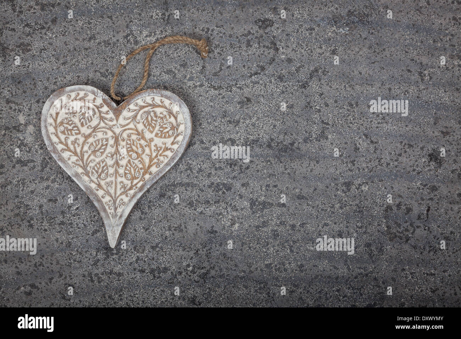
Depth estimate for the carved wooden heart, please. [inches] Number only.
14.2
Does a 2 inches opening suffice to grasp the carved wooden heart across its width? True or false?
False.
